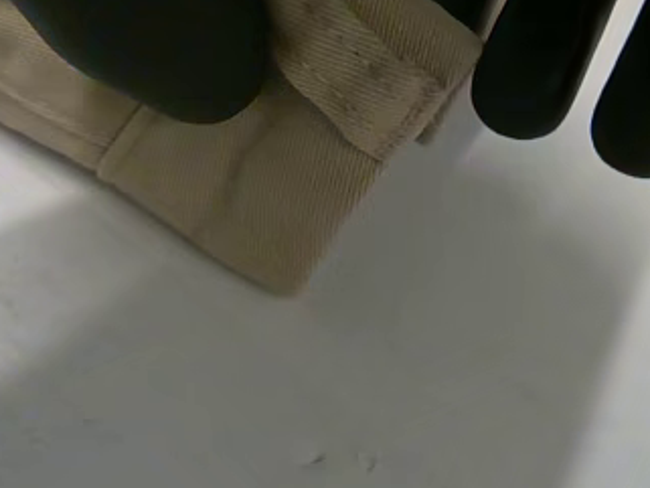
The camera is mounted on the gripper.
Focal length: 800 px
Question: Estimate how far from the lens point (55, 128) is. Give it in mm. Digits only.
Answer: 135

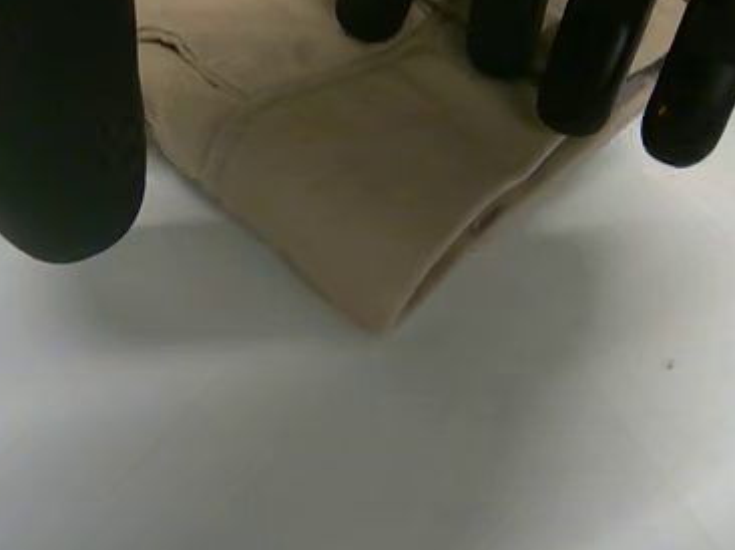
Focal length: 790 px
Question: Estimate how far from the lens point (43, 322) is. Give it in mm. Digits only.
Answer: 118

